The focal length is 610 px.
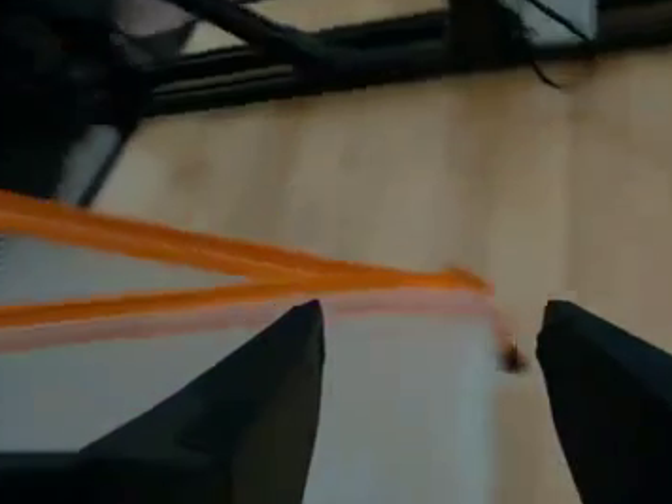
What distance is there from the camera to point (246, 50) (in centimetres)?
60.3

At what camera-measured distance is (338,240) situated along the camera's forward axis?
1.451 ft

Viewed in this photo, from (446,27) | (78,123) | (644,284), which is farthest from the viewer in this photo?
(446,27)

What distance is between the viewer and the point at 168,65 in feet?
2.091

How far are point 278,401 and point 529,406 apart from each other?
0.278 m

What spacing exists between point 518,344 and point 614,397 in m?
0.278

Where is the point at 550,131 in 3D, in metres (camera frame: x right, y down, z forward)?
(0.155, -0.087, 0.430)

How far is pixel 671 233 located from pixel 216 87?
42.6 cm

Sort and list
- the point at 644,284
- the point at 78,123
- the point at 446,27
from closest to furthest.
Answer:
the point at 78,123, the point at 644,284, the point at 446,27

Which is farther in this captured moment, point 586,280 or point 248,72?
point 248,72

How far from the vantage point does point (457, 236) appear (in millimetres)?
405

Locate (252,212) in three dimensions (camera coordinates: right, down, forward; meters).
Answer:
(-0.066, -0.032, 0.494)

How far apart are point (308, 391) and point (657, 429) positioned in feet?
0.155

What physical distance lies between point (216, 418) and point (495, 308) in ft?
1.040

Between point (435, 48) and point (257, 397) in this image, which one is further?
point (435, 48)

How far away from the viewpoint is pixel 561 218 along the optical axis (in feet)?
1.259

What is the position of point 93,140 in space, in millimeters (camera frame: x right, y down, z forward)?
(-253, -117, 651)

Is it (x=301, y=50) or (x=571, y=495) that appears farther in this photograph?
(x=301, y=50)

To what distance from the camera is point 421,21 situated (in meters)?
0.528

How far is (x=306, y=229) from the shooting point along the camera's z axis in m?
0.461

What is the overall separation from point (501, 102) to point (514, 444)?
0.266 metres

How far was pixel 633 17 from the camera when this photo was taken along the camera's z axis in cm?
44.4

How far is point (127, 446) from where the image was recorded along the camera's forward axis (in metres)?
0.061
